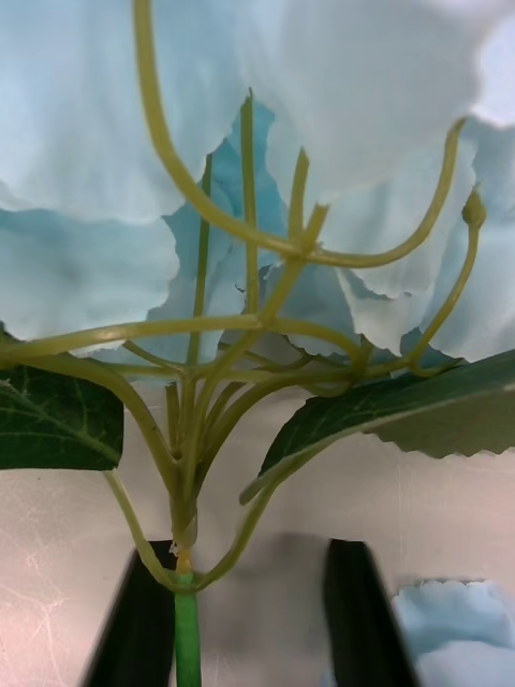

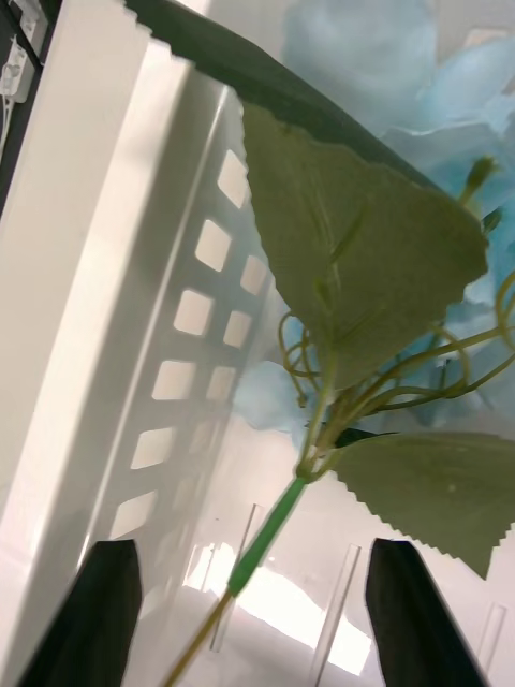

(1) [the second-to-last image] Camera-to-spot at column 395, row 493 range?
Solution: 108 mm
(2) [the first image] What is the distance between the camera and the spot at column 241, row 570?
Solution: 106 mm
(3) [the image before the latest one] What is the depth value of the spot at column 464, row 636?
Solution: 109 mm
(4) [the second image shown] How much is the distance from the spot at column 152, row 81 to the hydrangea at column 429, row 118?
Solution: 132 mm
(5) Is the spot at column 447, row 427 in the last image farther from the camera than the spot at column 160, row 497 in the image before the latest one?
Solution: Yep
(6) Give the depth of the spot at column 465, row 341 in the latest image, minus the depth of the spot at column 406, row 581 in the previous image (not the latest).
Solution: 74 mm
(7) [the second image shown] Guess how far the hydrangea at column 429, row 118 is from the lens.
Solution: 190 mm
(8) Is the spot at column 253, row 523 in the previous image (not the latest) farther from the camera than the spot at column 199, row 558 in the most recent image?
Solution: Nope
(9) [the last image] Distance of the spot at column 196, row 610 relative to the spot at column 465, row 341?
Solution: 177 mm
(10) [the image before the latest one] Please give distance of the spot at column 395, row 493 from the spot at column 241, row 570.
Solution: 44 mm
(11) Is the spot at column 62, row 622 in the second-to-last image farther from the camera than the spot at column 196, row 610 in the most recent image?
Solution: Nope
